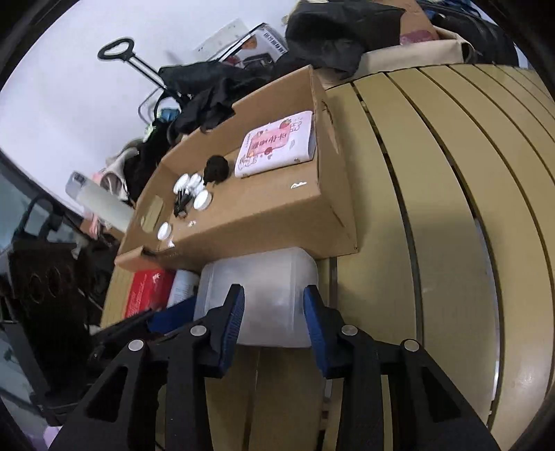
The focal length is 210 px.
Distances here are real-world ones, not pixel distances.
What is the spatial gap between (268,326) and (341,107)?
26.8cm

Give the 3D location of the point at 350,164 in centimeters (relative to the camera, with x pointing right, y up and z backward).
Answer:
(7.1, 6.5, -18.4)

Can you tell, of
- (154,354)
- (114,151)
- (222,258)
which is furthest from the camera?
(114,151)

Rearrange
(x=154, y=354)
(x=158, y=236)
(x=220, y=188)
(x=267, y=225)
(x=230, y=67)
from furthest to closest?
(x=230, y=67), (x=158, y=236), (x=220, y=188), (x=267, y=225), (x=154, y=354)

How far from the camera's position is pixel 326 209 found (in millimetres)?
101

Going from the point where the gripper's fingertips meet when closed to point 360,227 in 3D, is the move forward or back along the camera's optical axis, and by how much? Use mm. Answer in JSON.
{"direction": "forward", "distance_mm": 21}

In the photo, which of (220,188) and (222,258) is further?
(220,188)

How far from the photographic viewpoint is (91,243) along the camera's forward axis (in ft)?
2.348

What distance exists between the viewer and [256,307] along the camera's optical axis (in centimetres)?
12.3

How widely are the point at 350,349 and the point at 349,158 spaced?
6.80 inches

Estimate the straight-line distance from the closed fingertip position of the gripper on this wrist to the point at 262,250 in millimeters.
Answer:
30

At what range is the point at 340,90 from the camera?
25.8 cm

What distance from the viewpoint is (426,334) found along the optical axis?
0.302 feet

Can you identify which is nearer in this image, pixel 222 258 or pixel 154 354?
pixel 154 354

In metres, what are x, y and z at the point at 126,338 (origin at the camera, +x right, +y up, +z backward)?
(-0.113, -0.080, -0.121)

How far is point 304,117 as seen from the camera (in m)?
0.217

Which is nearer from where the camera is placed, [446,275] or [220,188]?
[446,275]

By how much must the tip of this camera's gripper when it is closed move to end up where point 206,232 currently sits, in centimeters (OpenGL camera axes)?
(-4.4, 3.8, -0.3)

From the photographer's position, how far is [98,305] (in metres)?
0.709

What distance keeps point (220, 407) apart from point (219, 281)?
0.380 ft

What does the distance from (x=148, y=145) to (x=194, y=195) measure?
1.522 ft

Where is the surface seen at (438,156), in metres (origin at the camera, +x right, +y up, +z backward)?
(0.140, 0.067, -0.133)

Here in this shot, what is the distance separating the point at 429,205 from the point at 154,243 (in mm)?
370

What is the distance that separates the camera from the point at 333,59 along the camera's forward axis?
24.4 cm

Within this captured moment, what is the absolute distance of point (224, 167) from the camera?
0.904 feet

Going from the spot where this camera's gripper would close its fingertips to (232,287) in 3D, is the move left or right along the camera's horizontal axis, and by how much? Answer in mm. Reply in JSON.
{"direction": "left", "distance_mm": 24}

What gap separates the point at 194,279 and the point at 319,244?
140 millimetres
